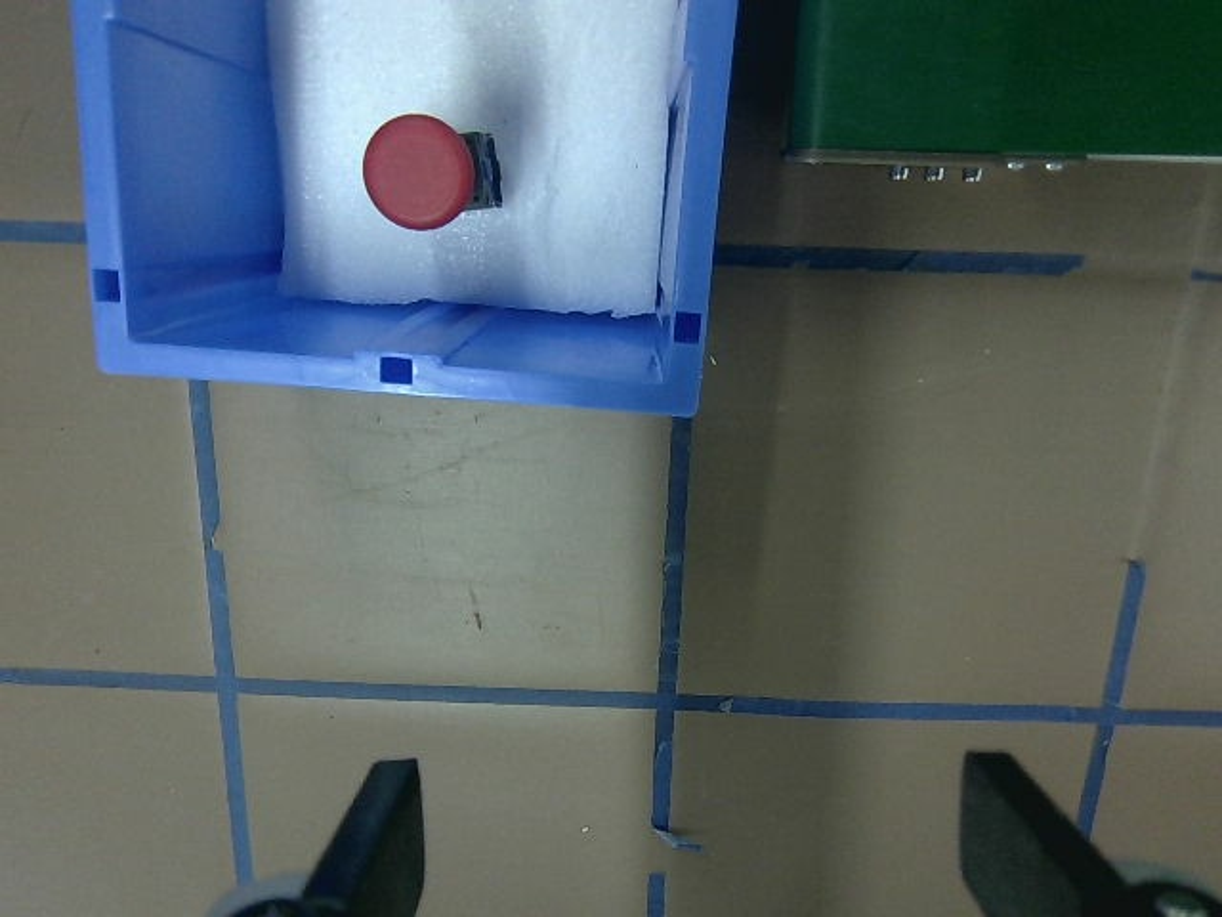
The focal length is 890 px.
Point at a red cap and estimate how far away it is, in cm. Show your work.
Pixel: (417, 161)
Opposite edges: (419, 115), (419, 228)
Size in the image = 228 - 115 = 113 px
Physical size ~ 3.7 cm
Depth = focal length * physical size / size in the image = 890 * 3.7 / 113 = 29.1 cm
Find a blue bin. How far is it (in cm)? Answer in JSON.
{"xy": [184, 214], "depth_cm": 33.5}
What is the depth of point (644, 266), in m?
0.386
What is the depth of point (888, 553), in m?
0.476
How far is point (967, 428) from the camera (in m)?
0.452
